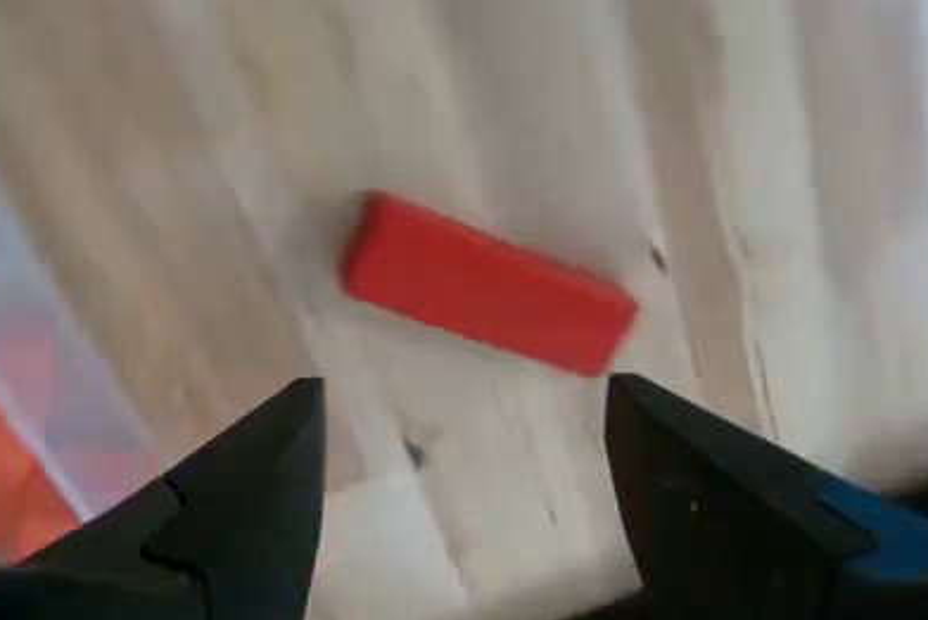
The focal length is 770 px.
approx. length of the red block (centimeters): 8.0
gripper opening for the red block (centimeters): 2.7
